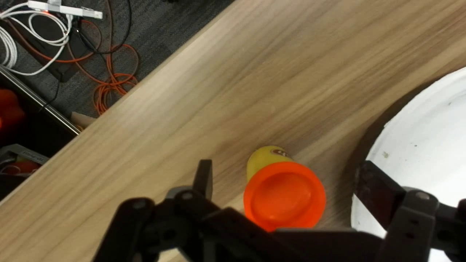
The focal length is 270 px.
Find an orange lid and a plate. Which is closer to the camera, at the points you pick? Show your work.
Orange lid: pixel (283, 197), depth ≈ 16.7 cm
Plate: pixel (433, 145), depth ≈ 21.6 cm
Depths: 16.7 < 21.6
Answer: orange lid
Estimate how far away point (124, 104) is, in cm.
19.6
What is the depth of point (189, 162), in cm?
21.2
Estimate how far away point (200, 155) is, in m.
0.211
